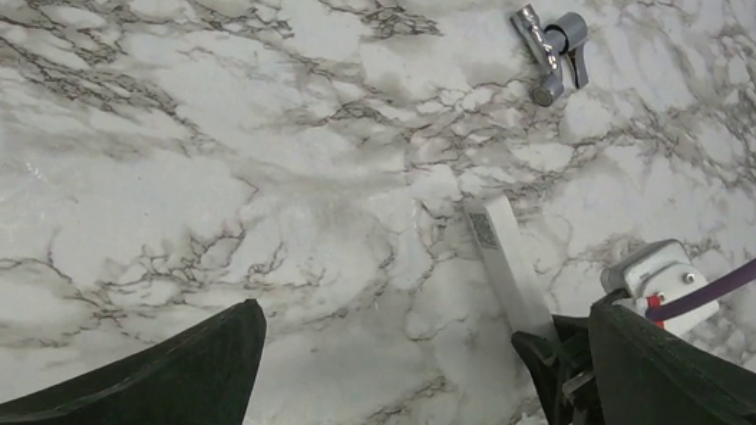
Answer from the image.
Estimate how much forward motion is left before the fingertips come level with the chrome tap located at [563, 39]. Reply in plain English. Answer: In the pointing direction, the distance still to close between the jaws and the chrome tap located at [563, 39] is 14.3 in.
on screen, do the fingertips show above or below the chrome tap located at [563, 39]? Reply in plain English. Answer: The fingertips appear below the chrome tap located at [563, 39] in the photo.
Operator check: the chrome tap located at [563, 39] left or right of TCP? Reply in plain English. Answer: For alignment with the chrome tap located at [563, 39], the direction of travel is right.
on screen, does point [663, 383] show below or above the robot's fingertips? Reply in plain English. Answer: Point [663, 383] appears below the robot's fingertips in the picture.
